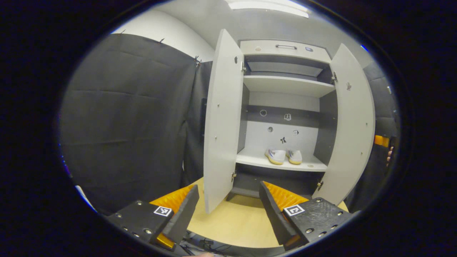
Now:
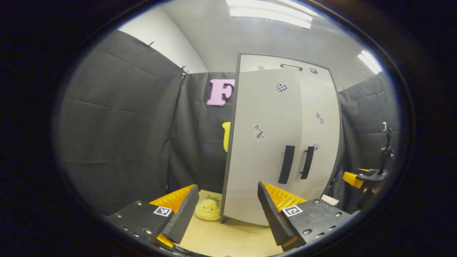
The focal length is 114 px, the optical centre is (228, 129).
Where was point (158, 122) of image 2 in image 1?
[176, 106]
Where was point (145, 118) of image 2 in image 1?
[164, 102]
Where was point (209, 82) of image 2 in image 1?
hidden
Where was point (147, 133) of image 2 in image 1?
[166, 115]
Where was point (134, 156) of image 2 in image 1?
[153, 135]
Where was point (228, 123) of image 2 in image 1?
hidden
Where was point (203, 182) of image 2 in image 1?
hidden
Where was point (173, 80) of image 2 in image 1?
[188, 69]
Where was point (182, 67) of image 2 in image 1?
[196, 57]
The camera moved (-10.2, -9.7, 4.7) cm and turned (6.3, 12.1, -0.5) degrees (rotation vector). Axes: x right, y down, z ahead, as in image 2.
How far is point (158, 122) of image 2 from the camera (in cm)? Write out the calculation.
Match in image 1: (176, 106)
Lens distortion: too large to triangulate
Estimated depth ≈ 88.0 cm
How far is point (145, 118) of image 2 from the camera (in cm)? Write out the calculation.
Match in image 1: (164, 102)
Lens distortion: too large to triangulate
Estimated depth ≈ 73.5 cm
